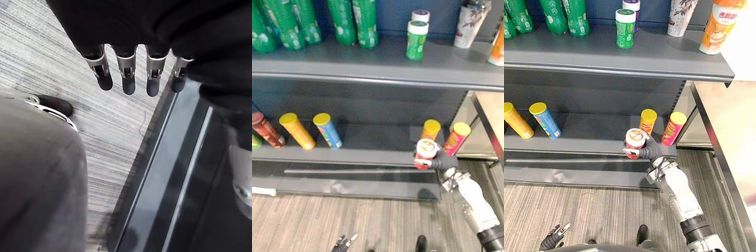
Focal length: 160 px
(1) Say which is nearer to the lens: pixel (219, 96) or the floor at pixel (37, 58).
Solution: pixel (219, 96)
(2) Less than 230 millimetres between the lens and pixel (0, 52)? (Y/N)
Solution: N
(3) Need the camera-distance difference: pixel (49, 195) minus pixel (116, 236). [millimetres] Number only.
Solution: -425
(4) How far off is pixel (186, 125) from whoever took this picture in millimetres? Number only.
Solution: 593
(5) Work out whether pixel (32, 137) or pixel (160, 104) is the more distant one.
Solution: pixel (160, 104)
